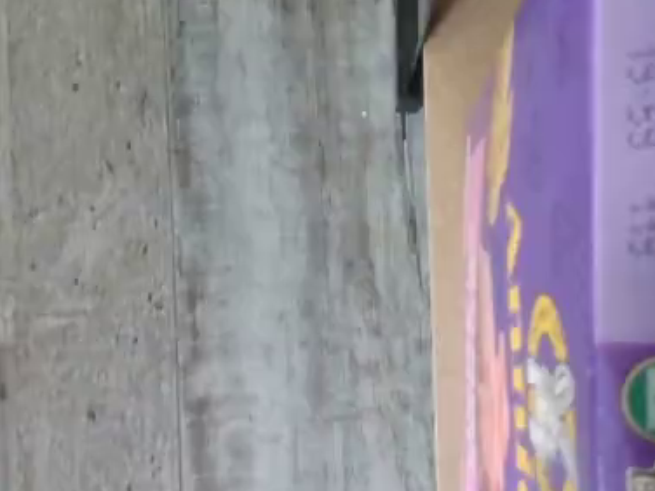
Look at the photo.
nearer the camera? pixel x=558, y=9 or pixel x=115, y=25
Of pixel x=115, y=25 and pixel x=558, y=9, the one nearer the lens is pixel x=558, y=9.
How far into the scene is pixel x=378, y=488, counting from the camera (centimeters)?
The depth of pixel x=378, y=488 is 38.7 cm.
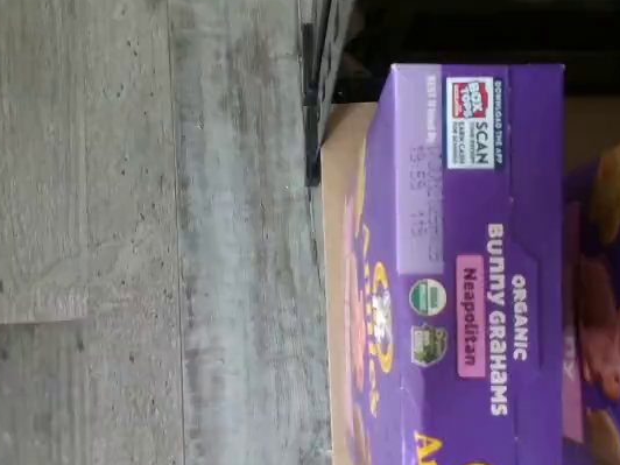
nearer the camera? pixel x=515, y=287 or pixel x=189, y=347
Of pixel x=189, y=347 and pixel x=515, y=287, the one nearer the lens is pixel x=515, y=287.
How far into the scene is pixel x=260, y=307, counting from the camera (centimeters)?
The depth of pixel x=260, y=307 is 45.4 cm.
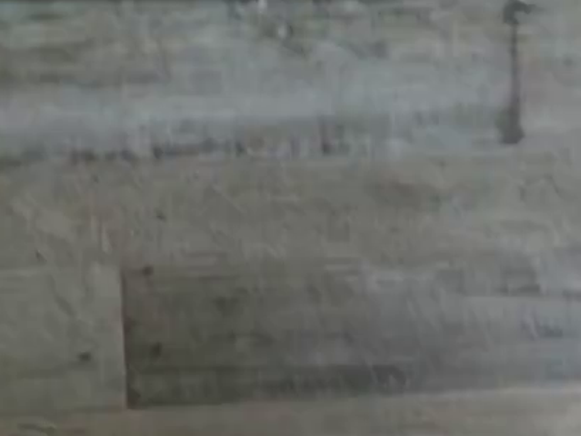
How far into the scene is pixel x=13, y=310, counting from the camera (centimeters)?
The depth of pixel x=13, y=310 is 51.7 cm.
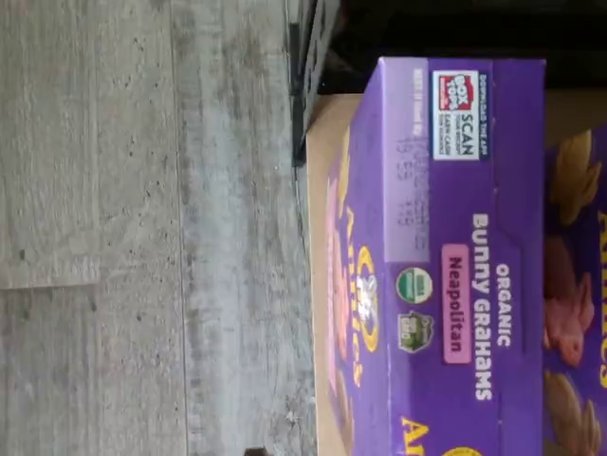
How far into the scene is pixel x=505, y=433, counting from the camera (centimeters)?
The depth of pixel x=505, y=433 is 15.3 cm.
